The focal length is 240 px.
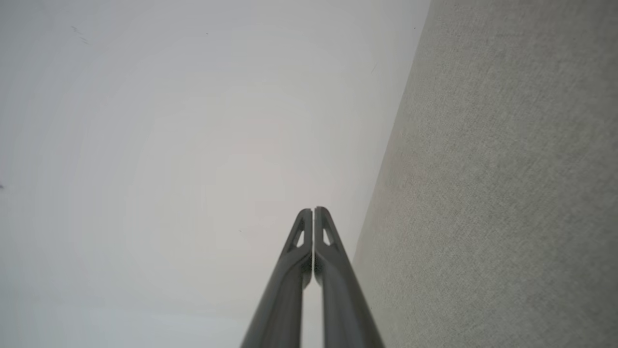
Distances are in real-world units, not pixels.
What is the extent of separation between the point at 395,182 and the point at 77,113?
64.9cm

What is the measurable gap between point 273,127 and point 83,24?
39.8 centimetres

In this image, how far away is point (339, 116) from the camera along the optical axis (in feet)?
1.752

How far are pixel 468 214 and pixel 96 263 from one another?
2.916 ft

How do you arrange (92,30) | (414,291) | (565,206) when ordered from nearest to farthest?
1. (565,206)
2. (414,291)
3. (92,30)

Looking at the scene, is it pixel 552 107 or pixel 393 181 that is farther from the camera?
pixel 393 181

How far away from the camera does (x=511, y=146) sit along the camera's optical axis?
0.509ft

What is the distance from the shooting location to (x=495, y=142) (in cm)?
16.9

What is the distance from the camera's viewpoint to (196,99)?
502 mm

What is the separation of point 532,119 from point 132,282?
3.062 feet

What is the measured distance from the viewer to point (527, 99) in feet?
0.480

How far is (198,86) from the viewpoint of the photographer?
491 millimetres

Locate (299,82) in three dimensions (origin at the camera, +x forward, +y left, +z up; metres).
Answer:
(0.502, 0.017, 0.189)

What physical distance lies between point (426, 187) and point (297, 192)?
0.385 meters

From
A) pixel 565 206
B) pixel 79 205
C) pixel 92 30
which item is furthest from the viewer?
pixel 79 205

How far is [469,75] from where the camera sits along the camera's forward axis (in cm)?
20.3

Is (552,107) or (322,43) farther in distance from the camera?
(322,43)

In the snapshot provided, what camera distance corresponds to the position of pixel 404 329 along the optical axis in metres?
0.280

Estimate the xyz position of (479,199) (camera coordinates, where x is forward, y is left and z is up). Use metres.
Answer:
(0.179, -0.132, -0.021)

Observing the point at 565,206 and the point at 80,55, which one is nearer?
the point at 565,206

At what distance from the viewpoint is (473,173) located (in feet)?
0.614

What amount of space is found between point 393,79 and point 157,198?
628 millimetres

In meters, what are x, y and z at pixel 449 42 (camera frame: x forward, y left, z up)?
(0.237, -0.145, 0.132)
